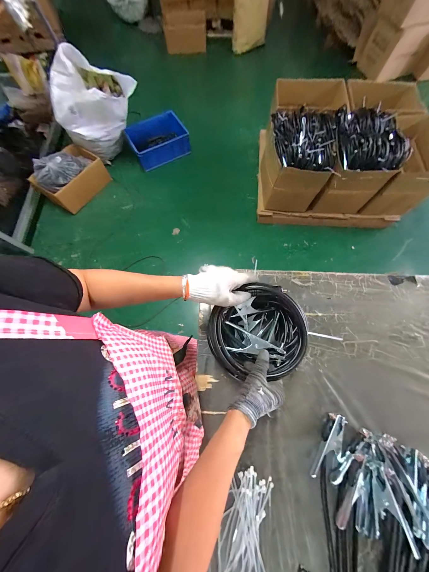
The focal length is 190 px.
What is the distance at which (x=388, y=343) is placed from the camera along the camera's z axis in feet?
1.649

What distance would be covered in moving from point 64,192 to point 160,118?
37.24 inches

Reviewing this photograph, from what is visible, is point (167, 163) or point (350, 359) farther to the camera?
point (167, 163)

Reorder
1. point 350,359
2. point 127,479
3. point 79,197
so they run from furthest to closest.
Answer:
1. point 79,197
2. point 350,359
3. point 127,479

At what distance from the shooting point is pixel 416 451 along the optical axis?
404mm

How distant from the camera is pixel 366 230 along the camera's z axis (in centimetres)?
139.6

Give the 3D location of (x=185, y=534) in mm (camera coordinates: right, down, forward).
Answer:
(-33, 291, 223)

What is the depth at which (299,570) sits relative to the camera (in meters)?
0.372

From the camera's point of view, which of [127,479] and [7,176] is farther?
[7,176]

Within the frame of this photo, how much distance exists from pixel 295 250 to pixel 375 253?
1.769ft

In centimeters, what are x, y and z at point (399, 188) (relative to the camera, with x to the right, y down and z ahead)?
(112.1, -59.4, 115.4)

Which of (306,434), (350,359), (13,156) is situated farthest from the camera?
(13,156)

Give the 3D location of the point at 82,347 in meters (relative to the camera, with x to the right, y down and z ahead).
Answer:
(-0.139, 0.064, 0.201)

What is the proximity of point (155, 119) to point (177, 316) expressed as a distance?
1.571m

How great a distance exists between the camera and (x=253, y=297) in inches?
17.40

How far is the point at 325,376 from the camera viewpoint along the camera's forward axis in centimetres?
47.6

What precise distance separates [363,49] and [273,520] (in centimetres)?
294.2

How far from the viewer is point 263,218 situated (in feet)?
4.592

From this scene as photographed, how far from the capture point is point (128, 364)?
0.224 metres

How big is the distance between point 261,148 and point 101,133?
1254 mm

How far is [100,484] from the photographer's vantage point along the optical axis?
0.494 feet

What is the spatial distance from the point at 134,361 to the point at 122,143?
197.0cm

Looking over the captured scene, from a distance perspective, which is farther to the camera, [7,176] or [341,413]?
[7,176]
